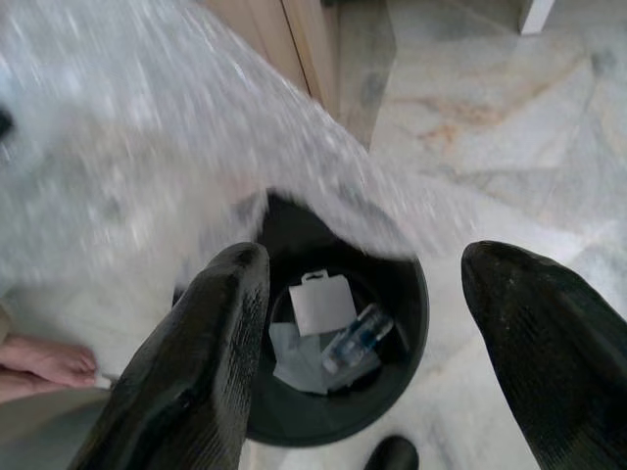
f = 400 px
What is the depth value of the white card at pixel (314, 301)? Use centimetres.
68.2
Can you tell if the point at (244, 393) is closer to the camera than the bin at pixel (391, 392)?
Yes.
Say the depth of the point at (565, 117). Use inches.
29.4
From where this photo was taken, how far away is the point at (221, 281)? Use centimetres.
7.1
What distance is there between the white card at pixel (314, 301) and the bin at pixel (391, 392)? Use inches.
11.3
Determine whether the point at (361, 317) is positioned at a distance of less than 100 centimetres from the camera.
Yes.
